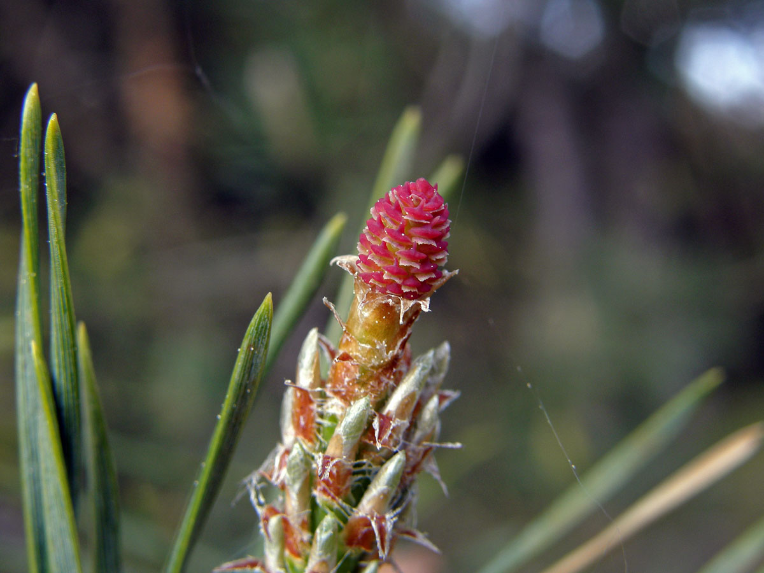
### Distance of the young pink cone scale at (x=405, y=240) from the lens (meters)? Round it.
Approximately 0.04 m.

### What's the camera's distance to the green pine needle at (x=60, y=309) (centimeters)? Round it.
Approximately 4 cm.

